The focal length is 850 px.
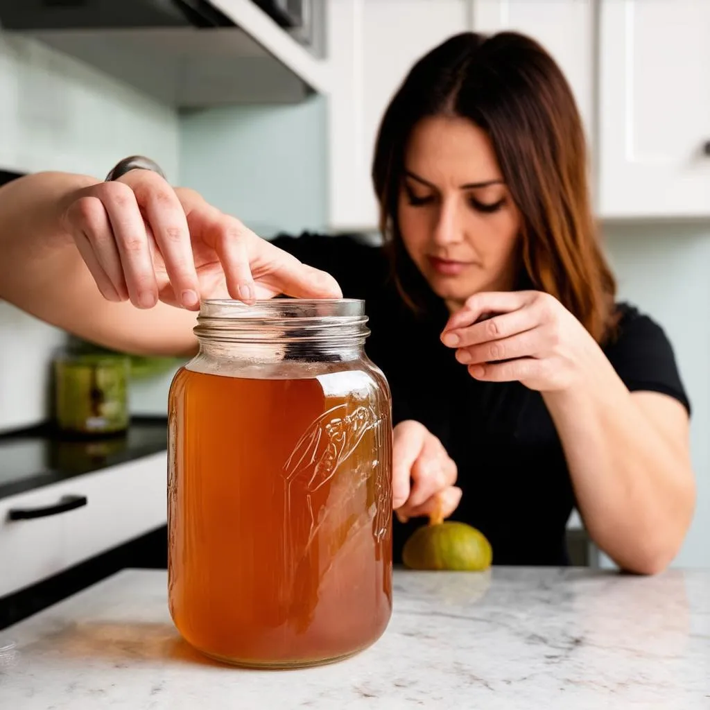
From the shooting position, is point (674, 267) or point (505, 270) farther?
point (674, 267)

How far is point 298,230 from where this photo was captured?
222 centimetres

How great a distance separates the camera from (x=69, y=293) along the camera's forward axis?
34.1 inches

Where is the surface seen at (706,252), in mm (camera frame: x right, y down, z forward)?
(942, -274, 2273)

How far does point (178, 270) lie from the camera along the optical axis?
603 millimetres

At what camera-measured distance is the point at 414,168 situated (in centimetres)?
121

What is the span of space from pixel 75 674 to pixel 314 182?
178 centimetres

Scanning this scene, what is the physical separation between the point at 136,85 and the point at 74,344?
1.93 ft

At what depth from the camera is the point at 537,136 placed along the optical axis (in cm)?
122

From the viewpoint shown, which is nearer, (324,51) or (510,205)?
(510,205)

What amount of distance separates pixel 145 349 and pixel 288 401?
0.53 meters

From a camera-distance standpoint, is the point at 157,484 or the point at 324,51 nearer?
the point at 157,484

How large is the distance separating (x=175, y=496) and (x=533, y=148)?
32.1 inches

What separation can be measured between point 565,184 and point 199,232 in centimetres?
73

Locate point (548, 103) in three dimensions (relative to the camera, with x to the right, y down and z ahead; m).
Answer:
(0.28, -0.36, 1.23)

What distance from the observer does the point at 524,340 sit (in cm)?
82

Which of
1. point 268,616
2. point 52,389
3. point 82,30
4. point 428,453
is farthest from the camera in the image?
point 52,389

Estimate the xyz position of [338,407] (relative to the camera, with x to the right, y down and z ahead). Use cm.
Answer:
(-1, 4, 57)

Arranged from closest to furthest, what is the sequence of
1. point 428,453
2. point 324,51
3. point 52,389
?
point 428,453, point 52,389, point 324,51

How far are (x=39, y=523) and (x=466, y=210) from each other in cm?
73

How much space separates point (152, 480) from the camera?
146 centimetres

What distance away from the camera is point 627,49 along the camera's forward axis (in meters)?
1.93

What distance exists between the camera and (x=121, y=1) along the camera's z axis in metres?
1.24
